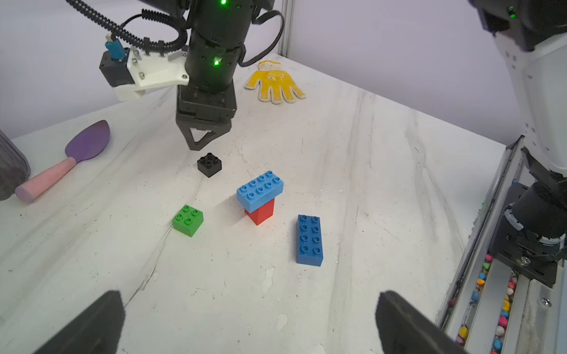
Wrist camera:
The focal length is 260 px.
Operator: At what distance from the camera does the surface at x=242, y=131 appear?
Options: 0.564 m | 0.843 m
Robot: 0.564 m
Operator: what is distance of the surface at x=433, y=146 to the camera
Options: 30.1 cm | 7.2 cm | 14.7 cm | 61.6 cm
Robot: 61.6 cm
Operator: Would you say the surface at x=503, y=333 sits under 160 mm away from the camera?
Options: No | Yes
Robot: No
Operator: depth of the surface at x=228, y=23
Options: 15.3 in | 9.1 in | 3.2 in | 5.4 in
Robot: 9.1 in
